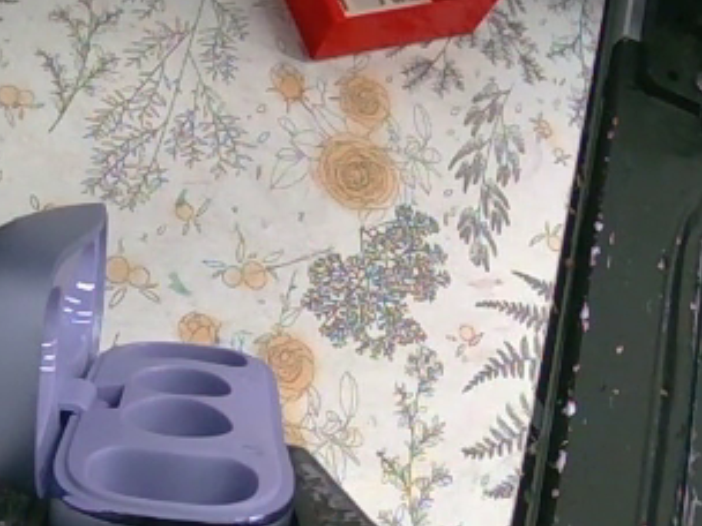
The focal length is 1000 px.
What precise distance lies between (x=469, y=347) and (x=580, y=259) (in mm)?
87

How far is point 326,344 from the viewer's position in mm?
438

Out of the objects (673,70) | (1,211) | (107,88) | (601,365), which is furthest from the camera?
(673,70)

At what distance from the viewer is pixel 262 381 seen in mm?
138

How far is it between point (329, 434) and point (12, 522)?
0.324m

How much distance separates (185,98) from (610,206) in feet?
0.721

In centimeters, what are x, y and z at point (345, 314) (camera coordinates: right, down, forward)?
(-0.4, 2.3, 44.7)

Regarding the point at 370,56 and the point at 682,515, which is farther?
the point at 370,56

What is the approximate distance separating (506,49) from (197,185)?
7.68 inches

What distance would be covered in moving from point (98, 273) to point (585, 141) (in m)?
0.462

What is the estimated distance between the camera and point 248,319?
42.9 cm

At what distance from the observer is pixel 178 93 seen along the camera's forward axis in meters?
0.463

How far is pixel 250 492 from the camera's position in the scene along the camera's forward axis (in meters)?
0.107

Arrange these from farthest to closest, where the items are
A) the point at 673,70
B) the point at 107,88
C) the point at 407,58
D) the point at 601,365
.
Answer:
the point at 673,70 → the point at 407,58 → the point at 601,365 → the point at 107,88

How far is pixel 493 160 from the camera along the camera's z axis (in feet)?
1.687

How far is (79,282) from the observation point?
11.8cm

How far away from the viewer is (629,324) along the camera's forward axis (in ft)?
1.645

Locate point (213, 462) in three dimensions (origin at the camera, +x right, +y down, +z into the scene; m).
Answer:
(-0.015, 0.022, 0.109)

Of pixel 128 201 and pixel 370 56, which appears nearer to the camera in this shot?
pixel 128 201

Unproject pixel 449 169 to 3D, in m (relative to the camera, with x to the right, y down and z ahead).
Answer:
(0.045, -0.044, 0.502)

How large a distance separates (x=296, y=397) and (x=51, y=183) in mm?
140

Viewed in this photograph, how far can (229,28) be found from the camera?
488mm

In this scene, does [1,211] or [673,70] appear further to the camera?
[673,70]
